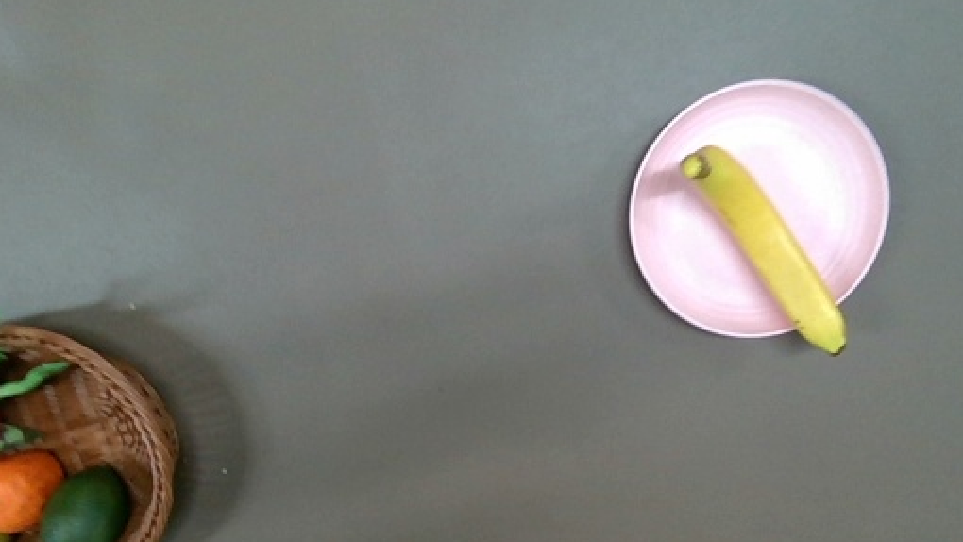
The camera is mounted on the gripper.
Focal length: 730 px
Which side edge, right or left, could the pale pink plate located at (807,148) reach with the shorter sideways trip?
right
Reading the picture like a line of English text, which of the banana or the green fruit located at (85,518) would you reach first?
the green fruit
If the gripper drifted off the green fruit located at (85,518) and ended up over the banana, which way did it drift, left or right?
right
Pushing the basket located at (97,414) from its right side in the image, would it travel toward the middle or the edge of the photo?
the edge
